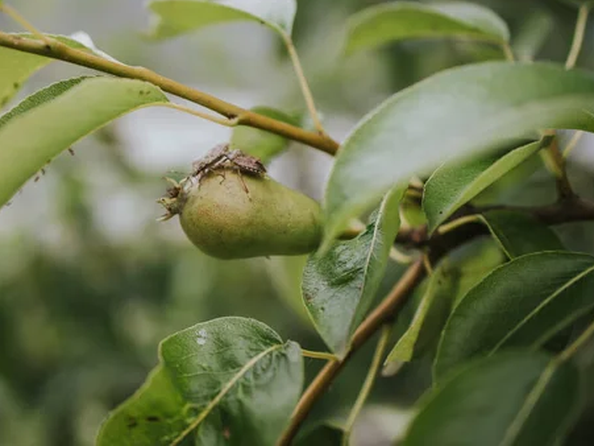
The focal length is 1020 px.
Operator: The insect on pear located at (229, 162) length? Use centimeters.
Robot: 1.7 centimeters.
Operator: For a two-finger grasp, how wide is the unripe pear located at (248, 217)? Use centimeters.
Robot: 1.8 centimeters.
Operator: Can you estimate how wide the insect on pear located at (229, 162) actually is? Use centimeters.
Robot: 0.7 centimeters.
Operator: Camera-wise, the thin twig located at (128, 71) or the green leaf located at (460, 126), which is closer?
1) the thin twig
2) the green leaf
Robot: 2) the green leaf
